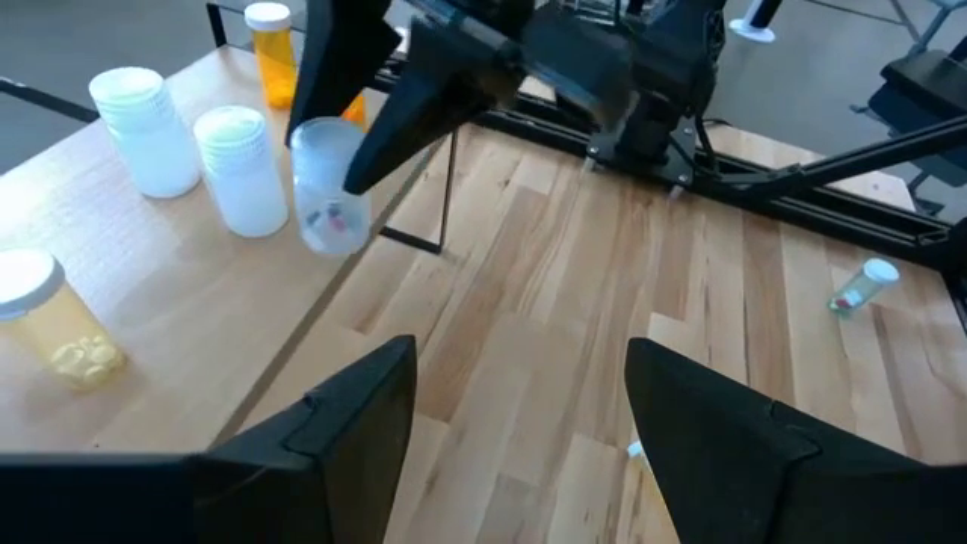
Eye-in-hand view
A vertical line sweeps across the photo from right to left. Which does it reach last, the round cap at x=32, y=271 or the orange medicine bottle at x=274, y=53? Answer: the round cap
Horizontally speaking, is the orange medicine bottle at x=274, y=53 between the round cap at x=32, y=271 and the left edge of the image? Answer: no
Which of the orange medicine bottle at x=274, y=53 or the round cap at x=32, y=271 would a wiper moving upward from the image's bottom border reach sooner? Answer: the round cap
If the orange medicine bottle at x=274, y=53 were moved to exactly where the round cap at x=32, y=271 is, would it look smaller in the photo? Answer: no
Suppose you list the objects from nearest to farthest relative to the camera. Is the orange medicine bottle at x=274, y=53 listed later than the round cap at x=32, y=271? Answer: yes
